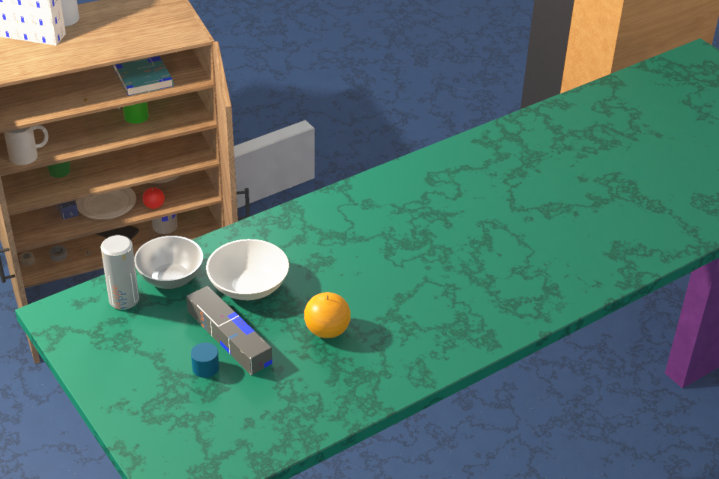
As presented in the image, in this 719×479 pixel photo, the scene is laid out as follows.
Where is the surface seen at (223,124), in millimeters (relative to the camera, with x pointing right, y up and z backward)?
(-350, 296, -3152)

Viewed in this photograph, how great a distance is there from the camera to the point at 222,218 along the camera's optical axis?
11.825 ft

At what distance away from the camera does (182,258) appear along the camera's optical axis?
2251mm

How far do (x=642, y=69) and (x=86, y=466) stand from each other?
5.345ft

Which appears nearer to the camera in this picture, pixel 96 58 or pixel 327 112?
pixel 96 58

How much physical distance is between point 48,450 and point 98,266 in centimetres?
67.6

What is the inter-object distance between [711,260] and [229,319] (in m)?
0.93

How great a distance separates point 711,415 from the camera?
3157 millimetres

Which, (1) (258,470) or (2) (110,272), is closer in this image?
(1) (258,470)

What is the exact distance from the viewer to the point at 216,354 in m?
2.03

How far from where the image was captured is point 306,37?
4534 mm

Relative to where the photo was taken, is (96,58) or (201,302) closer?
(201,302)

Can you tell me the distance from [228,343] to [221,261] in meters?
0.21

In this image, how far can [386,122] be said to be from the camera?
4.13 m

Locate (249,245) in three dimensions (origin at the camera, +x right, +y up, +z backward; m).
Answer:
(-0.203, -0.010, -2.245)

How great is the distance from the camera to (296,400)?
79.09 inches

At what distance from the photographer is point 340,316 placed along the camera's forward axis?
207.9 cm

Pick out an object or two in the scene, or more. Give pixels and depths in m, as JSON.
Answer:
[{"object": "box", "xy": [229, 330], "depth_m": 2.074}, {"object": "can", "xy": [120, 272], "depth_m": 2.101}]
